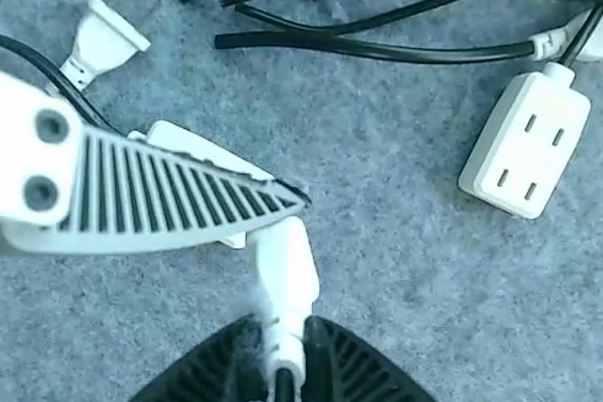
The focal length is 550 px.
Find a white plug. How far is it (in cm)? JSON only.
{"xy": [108, 41], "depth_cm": 20.3}
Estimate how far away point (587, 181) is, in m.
0.230
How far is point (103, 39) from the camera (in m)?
0.203
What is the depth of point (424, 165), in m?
0.224
